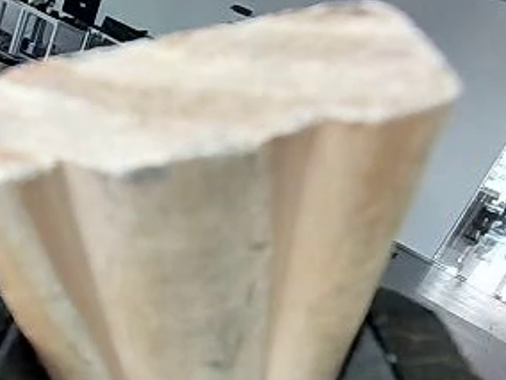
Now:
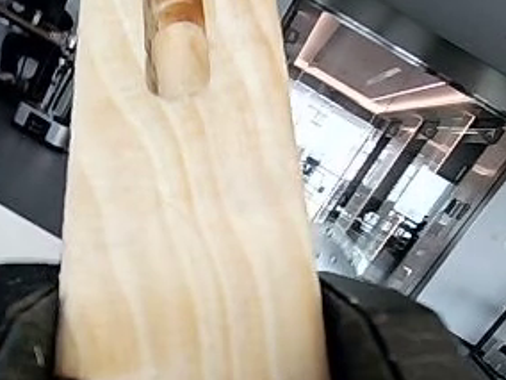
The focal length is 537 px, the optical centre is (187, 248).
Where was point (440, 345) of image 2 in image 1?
on the gripper
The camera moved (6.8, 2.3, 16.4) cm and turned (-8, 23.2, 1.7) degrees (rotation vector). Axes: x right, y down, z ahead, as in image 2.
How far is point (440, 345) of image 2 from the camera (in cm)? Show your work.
In image 1: it moves with the camera, so can't triangulate
Depth ≈ 6.5 cm
